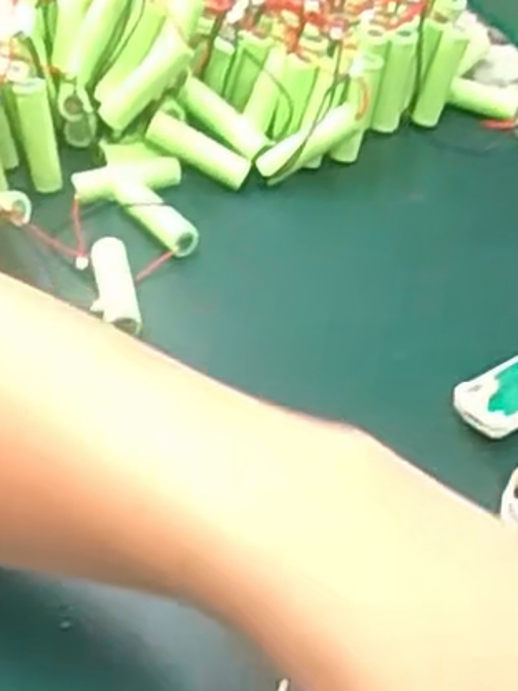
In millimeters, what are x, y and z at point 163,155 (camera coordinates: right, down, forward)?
(-44, -87, 524)

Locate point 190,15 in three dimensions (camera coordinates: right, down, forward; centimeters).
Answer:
(-3.2, -15.2, 52.9)

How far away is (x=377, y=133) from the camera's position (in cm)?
56.3

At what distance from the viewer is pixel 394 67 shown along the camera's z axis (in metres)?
0.549

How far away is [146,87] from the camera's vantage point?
19.90 inches

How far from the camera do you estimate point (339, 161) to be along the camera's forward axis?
54.4cm

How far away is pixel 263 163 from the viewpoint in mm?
525

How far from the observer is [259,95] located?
1.742 ft

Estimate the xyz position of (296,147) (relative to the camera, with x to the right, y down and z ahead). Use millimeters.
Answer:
(17, -91, 523)

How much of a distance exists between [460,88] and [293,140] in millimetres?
116

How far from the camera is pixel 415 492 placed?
249mm

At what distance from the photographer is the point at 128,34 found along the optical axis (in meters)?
0.535

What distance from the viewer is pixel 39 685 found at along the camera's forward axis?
33.1 cm
